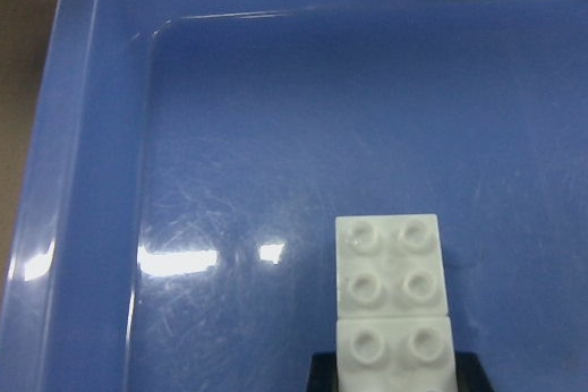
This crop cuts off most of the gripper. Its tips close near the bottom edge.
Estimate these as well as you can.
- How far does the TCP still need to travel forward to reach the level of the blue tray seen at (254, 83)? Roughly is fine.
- About 6cm.
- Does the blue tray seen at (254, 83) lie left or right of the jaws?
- Left.
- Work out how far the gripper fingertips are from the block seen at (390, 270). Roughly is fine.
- About 4cm.
